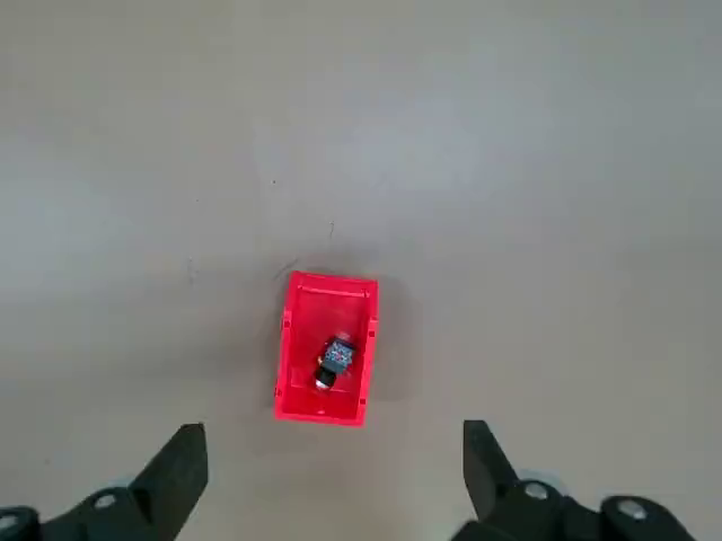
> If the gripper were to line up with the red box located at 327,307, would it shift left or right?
Left.
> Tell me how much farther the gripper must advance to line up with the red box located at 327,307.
42.5 cm.
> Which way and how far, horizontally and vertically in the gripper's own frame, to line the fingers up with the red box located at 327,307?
Left 3.9 cm; down 4.1 cm.
